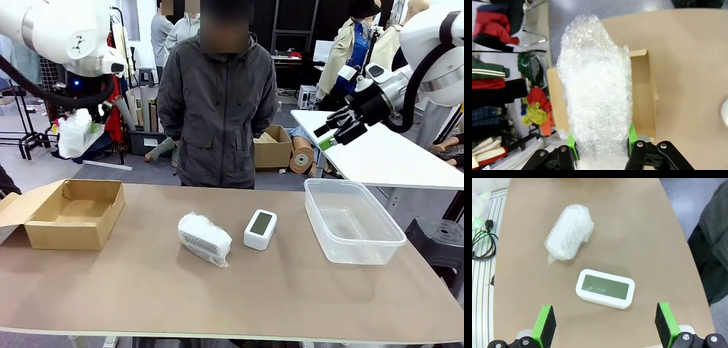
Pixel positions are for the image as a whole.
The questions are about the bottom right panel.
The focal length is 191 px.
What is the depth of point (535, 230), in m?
0.586
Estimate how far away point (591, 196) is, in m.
0.643
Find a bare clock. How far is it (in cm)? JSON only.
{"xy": [605, 288], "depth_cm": 44.4}
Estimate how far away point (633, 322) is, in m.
0.449
